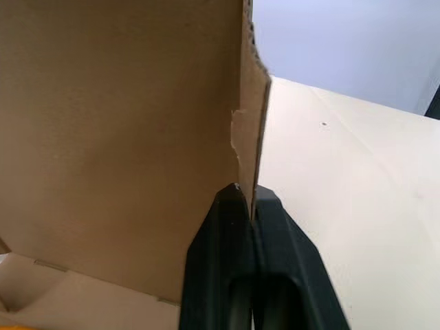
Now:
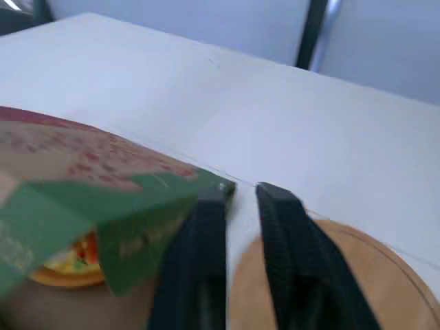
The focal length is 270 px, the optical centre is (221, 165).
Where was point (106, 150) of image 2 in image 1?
out of view
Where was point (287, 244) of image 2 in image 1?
on the gripper
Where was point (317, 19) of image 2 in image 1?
out of view
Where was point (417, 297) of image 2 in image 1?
out of view
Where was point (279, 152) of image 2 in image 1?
out of view
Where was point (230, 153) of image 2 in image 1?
out of view
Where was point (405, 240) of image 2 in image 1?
out of view
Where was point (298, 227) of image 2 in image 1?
on the gripper
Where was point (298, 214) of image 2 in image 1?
on the gripper
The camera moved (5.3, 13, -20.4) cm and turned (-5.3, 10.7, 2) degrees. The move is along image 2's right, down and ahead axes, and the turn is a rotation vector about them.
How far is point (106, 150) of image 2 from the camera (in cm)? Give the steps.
In image 1: out of view, so can't triangulate
Depth by eye ≈ 22.1 cm
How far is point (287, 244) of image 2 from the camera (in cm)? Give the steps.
In image 1: it moves with the camera, so can't triangulate
Depth by eye ≈ 6.6 cm
